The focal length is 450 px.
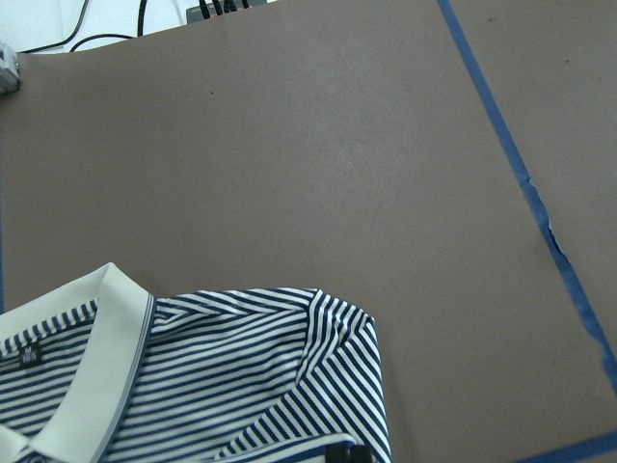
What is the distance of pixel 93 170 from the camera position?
357 millimetres

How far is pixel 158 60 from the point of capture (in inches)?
15.30

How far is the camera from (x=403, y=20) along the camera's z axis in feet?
1.275

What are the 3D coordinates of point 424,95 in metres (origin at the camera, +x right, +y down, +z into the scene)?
(0.093, -0.110, 0.363)

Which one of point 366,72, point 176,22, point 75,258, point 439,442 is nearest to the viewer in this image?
point 439,442

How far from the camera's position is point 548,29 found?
37.7 centimetres

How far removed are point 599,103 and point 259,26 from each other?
28.8cm

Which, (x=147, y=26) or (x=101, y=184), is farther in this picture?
(x=147, y=26)

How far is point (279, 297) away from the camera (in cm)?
31.1

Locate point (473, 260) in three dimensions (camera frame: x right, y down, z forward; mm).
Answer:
(116, 22, 316)

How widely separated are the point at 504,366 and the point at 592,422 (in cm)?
6.0

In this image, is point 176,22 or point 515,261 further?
point 176,22

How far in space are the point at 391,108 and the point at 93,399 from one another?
0.996 ft

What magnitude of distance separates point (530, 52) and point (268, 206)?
0.254 metres

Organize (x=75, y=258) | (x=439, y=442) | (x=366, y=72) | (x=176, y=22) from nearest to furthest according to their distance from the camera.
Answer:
(x=439, y=442)
(x=75, y=258)
(x=366, y=72)
(x=176, y=22)

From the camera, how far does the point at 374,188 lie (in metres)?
0.339

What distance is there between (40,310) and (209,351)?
0.125m

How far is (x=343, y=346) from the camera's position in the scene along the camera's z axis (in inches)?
11.42

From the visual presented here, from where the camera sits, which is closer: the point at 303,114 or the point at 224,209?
the point at 224,209

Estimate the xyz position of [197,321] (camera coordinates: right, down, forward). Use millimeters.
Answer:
(-77, 63, 305)

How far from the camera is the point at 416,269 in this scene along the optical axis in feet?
1.039

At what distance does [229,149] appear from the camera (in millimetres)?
356

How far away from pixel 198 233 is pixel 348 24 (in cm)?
22.4
